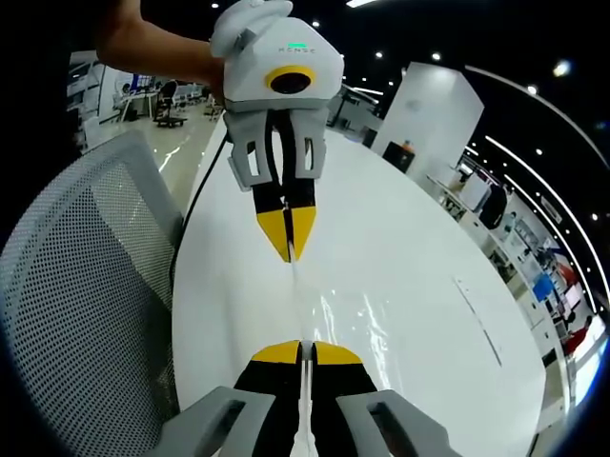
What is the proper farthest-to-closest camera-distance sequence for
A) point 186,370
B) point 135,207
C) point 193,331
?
1. point 135,207
2. point 193,331
3. point 186,370

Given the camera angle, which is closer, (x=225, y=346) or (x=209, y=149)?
(x=225, y=346)

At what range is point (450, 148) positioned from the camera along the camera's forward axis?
1.910 meters

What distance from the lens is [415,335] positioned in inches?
10.13

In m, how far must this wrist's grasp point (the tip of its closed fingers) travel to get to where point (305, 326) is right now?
0.105

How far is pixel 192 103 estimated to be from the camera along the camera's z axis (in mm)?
3610

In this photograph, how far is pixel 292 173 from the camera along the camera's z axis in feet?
0.522

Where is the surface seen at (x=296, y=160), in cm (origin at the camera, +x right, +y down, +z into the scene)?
(-0.6, -6.8, 15.3)

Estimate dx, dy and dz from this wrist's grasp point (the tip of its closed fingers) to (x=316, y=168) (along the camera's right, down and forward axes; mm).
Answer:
(-1, -118, 31)

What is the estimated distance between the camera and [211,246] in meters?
0.264

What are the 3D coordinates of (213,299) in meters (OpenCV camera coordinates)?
(-0.105, 0.064, 0.208)

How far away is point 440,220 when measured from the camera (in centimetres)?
79.1

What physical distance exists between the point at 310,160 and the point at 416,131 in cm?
260.3

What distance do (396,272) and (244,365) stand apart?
31.3 cm

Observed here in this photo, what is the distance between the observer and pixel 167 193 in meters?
0.263

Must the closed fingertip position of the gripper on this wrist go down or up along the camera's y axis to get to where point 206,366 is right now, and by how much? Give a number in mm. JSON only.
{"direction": "down", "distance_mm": 62}

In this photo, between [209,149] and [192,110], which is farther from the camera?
[192,110]

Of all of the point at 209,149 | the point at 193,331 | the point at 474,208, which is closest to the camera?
the point at 193,331

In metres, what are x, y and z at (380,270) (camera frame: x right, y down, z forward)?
(0.139, 0.049, 0.348)

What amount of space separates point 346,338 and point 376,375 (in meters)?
0.064

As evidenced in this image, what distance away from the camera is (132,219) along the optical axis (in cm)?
19.3

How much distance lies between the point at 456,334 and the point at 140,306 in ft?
1.675

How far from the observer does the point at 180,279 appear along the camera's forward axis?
20.8 cm

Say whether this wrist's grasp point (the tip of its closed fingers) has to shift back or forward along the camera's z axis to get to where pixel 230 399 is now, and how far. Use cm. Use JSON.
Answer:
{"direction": "back", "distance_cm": 7.9}

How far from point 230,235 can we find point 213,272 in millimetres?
76

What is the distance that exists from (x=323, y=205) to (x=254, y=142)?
1.083 ft

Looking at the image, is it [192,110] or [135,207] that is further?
[192,110]
